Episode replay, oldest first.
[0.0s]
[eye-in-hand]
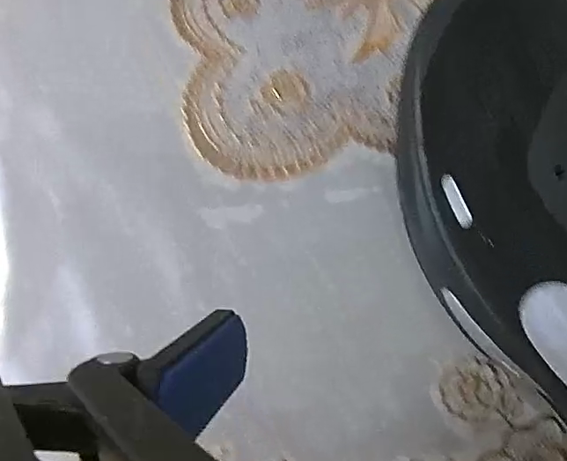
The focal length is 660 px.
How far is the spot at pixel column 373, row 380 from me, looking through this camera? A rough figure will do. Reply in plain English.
About 245 mm.
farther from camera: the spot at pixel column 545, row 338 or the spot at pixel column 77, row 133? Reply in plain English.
The spot at pixel column 77, row 133.
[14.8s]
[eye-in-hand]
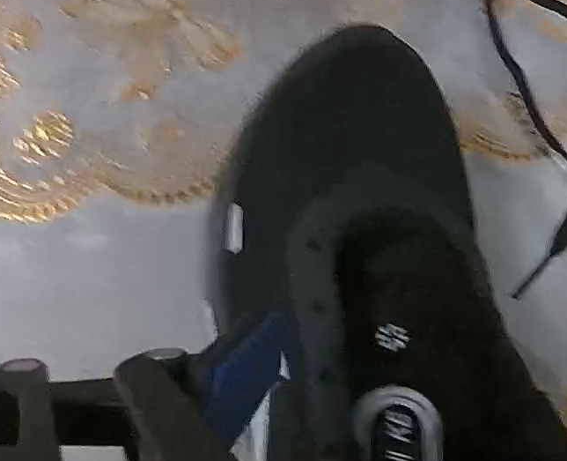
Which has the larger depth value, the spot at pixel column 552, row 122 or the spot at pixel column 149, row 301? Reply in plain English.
It would be the spot at pixel column 552, row 122.
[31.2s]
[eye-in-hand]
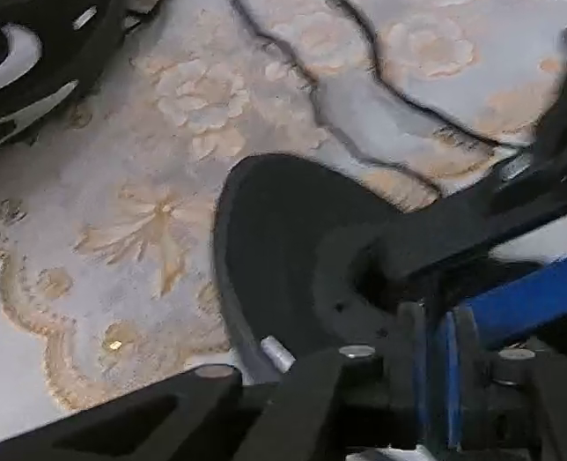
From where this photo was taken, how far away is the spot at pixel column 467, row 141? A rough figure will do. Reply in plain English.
Close to 401 mm.
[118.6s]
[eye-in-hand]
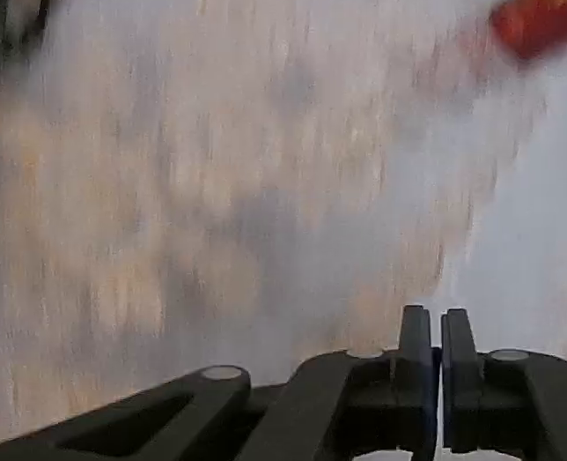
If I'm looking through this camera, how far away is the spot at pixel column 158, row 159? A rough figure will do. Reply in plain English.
326 mm from the camera.
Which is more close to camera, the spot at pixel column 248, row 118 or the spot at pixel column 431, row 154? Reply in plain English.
The spot at pixel column 248, row 118 sits closer.
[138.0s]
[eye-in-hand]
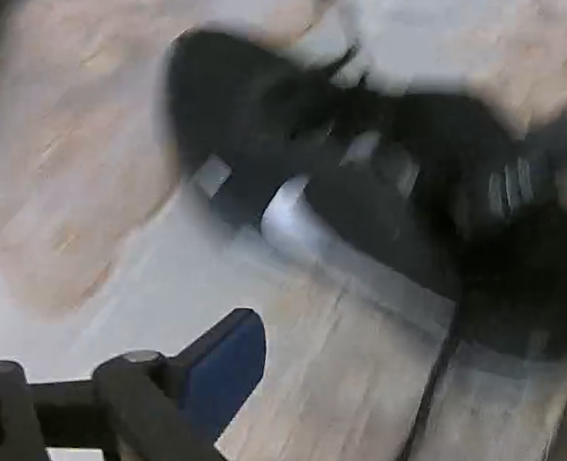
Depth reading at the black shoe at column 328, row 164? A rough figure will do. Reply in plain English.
Around 305 mm.
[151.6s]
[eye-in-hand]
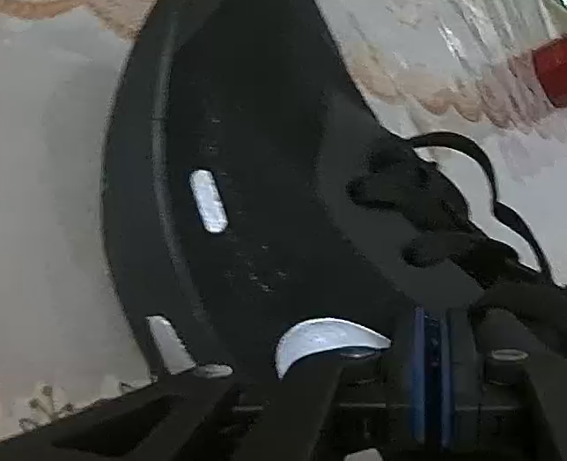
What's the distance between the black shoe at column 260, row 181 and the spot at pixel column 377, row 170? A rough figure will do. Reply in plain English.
It's about 36 mm.
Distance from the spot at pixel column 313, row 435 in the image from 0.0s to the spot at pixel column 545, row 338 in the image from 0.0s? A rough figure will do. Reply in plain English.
It's about 94 mm.
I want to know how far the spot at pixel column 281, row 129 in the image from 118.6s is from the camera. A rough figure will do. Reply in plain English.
Looks like 386 mm.
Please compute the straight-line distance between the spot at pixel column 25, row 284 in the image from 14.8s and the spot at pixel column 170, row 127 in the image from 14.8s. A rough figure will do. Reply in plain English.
About 95 mm.
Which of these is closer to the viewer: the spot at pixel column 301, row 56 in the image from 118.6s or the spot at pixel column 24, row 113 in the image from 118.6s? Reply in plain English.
Pretty sure it's the spot at pixel column 24, row 113 in the image from 118.6s.
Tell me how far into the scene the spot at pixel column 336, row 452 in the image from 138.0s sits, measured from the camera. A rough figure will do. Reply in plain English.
329 mm.
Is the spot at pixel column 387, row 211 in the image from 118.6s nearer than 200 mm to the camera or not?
no
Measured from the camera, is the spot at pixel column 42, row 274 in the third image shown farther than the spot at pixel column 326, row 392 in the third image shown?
yes
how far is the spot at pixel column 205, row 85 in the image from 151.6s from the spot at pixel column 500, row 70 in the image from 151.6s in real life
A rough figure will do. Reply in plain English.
They're about 455 mm apart.
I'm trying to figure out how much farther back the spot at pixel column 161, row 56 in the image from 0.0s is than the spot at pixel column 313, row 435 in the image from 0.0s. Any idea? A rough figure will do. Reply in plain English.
Around 46 mm, I think.
